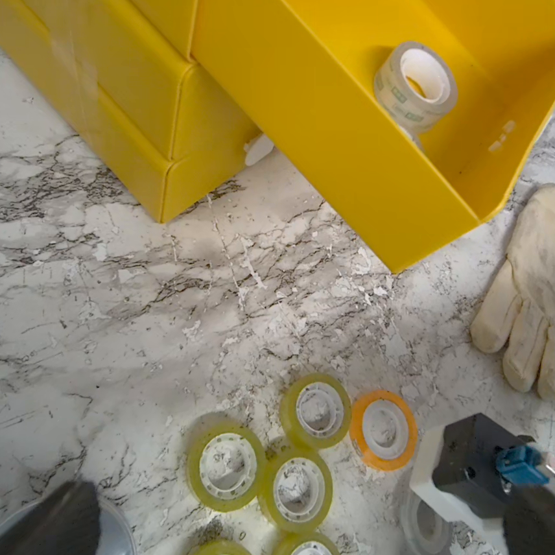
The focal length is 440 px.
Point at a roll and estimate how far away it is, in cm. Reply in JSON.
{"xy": [314, 410], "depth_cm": 31.7}
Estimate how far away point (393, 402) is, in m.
0.338
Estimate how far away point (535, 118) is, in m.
0.211
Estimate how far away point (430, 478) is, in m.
0.191
